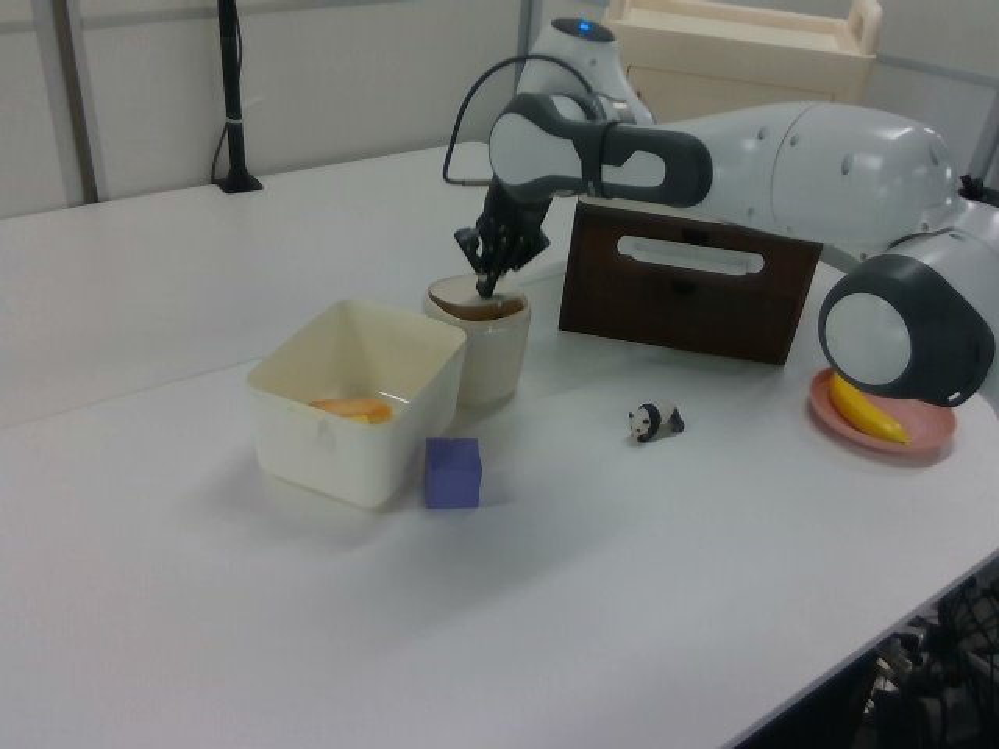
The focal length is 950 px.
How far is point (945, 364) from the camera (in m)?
0.634
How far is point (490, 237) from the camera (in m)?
1.126
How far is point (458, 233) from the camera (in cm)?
112.3
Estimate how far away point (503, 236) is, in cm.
112.0
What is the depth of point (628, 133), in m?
0.808
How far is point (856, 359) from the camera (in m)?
0.664
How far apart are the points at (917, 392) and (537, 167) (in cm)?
39.6
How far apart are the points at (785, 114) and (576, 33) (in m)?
0.279
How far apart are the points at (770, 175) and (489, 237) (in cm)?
43.9
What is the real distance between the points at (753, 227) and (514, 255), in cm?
41.2
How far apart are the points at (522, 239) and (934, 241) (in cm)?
54.2
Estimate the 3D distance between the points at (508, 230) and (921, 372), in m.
0.583
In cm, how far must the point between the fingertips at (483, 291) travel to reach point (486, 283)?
2.3
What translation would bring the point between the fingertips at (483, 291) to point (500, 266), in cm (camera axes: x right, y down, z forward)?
2.2, -2.7, -3.8
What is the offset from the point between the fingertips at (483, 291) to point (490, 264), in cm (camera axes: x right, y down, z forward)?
1.0, -2.8, -5.0
